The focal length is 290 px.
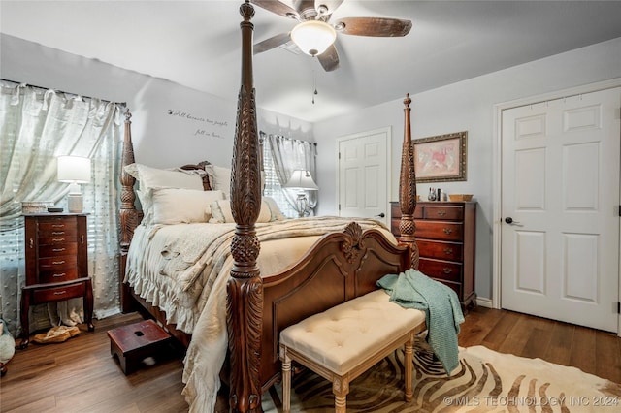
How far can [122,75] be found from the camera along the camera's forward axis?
2994 millimetres

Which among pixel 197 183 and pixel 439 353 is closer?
pixel 439 353

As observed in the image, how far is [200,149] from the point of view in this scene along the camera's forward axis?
3633 mm

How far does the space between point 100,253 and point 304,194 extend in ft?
9.35

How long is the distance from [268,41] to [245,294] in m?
1.74

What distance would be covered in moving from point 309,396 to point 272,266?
2.72 ft

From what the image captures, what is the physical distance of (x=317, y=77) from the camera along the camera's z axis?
3.21 metres

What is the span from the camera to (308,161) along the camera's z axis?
488 cm

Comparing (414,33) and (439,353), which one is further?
(414,33)

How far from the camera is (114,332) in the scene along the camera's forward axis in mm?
2102

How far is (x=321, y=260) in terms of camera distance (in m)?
1.72

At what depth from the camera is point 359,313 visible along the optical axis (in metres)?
1.62

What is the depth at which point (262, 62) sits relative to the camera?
2.89 meters

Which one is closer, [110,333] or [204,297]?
[204,297]

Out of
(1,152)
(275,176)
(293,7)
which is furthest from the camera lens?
(275,176)

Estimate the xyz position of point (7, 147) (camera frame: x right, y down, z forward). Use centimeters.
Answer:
(-249, -48, 236)

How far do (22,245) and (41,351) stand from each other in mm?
899

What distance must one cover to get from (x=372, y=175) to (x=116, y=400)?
3678 mm

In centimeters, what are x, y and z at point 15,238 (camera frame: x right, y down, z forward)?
(-248, 26, 241)

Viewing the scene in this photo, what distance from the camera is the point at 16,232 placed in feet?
7.94

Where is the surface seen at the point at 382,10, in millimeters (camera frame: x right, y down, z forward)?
(528, -1434, 2100)

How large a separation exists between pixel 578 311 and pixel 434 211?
5.02 ft

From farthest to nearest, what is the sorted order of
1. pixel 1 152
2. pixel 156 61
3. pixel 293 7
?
pixel 156 61
pixel 1 152
pixel 293 7
